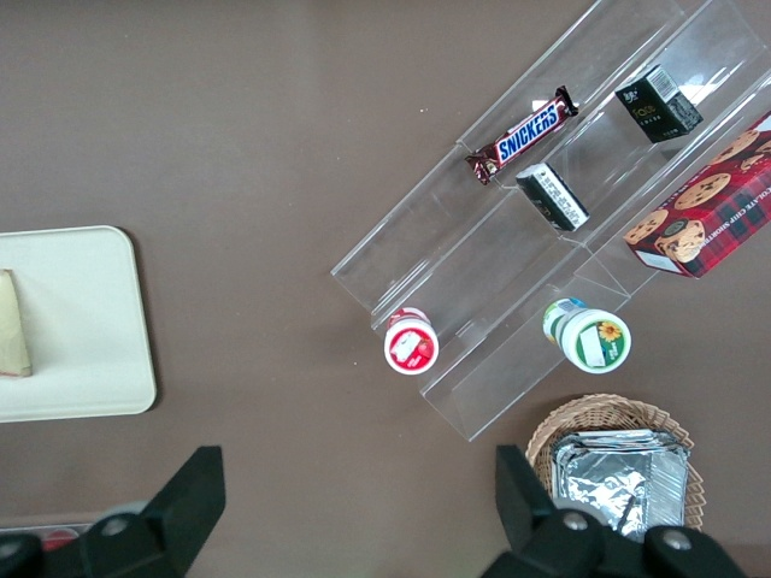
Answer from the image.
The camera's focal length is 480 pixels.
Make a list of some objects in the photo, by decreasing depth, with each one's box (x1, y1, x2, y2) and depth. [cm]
wicker basket: [526, 394, 706, 530]; 63.1 cm
clear plastic tray: [332, 0, 771, 440]; 61.8 cm
chocolate bar: [465, 87, 578, 184]; 51.4 cm
chocolate bar: [517, 164, 589, 231]; 44.5 cm

